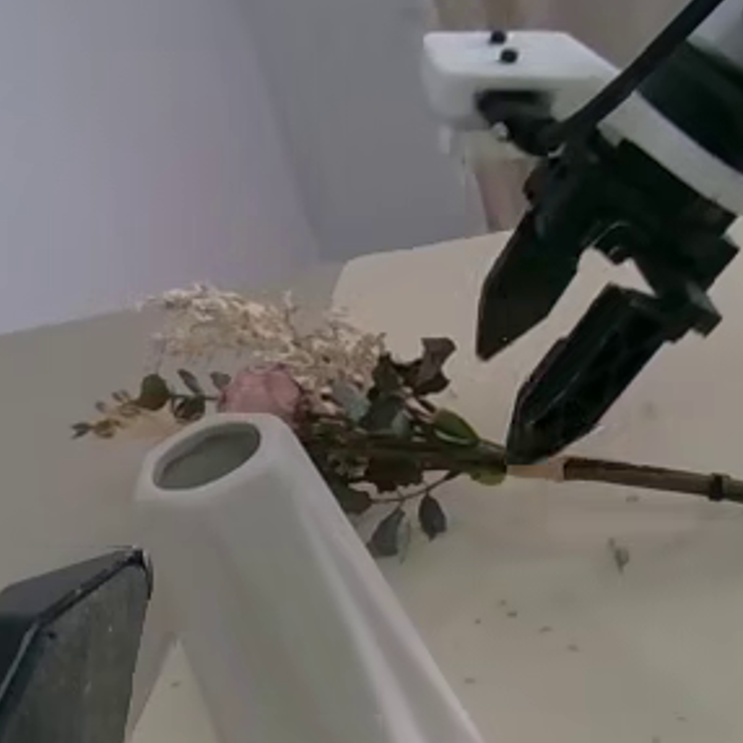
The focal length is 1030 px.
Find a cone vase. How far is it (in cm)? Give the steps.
Location: (310, 666)
Edge pixels: (208, 708), (397, 600)
Span in the image = √((397 − 208)² + (708 − 600)²) = 218 px
Physical span ≈ 6.2 cm
Depth = focal length × physical span / span in the image = 1030 × 6.2 / 218 = 29.3 cm
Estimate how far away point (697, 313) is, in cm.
36.6
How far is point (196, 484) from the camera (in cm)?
26.6
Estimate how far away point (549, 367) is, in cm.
38.8
